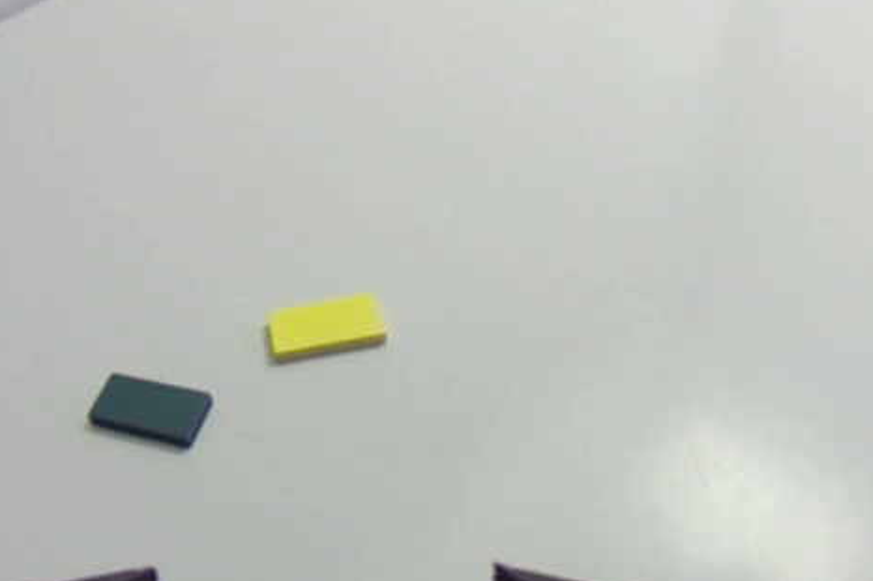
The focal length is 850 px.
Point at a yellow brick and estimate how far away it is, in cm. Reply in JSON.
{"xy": [325, 327], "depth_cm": 31.2}
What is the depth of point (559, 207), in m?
0.350
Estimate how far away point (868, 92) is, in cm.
39.4
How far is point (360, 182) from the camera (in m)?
0.373
